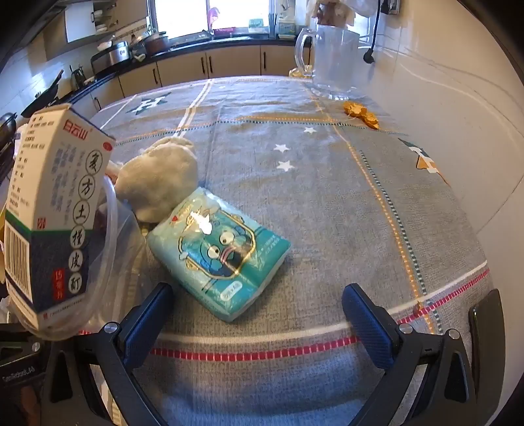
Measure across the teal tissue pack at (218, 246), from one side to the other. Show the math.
Actual size ≈ 5.4 cm
Edges: (183, 286), (246, 216)
Size in pixels = √((246 - 183)² + (286 - 216)²) = 94 px
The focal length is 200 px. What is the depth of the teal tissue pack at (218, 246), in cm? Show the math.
Distance from the camera = focal length · actual size / size in pixels = 200 · 5.4 / 94 = 11.5 cm
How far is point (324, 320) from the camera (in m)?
0.102
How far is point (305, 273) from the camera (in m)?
0.119
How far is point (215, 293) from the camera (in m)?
0.094
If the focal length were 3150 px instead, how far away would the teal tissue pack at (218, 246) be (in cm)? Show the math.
Distance from the camera = focal length · actual size / size in pixels = 3150 · 5.4 / 94 = 181.0 cm
